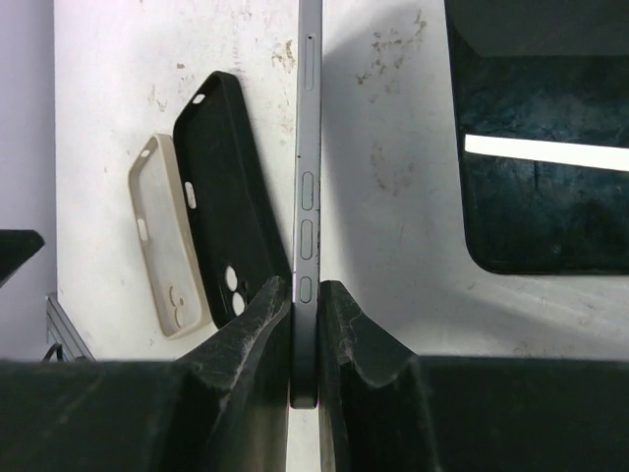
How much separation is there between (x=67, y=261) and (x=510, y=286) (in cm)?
62.3

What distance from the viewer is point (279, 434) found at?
0.100m

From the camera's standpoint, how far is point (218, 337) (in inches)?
3.59

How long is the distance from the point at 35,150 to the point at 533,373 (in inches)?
29.63

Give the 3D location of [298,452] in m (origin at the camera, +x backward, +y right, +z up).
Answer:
(-0.237, -0.009, -0.121)

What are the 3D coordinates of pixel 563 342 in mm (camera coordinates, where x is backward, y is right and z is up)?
(-133, 78, -33)

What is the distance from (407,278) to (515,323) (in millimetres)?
45

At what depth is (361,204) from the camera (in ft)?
0.626

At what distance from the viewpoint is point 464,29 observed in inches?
5.59

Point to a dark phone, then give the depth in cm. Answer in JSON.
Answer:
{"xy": [309, 147], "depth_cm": 12.5}

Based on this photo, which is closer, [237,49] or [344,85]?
[344,85]

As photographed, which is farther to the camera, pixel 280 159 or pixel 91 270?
pixel 91 270

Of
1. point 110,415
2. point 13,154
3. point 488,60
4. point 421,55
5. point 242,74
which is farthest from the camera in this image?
point 13,154

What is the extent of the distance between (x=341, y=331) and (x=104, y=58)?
447 millimetres

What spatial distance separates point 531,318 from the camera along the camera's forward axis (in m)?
0.140

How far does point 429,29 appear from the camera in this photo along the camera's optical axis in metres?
0.160

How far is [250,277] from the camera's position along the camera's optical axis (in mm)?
252

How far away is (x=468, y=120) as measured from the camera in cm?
14.3
